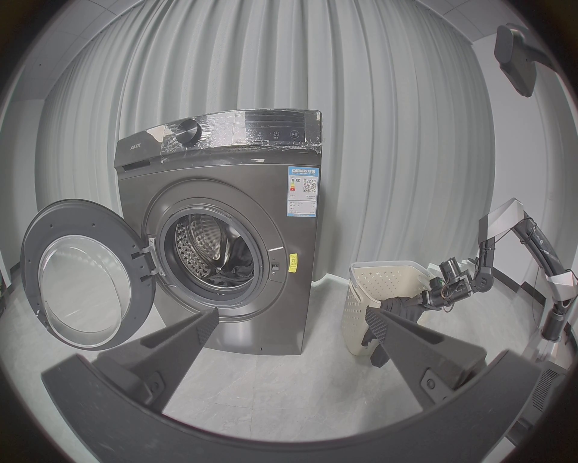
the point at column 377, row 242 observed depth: 985 mm.
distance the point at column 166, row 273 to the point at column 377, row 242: 1161 mm.
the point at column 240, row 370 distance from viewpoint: 483 mm.
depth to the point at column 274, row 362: 532 mm.
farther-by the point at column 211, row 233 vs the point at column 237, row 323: 201 mm.
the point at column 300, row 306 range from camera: 451 mm.
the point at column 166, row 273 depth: 428 mm.
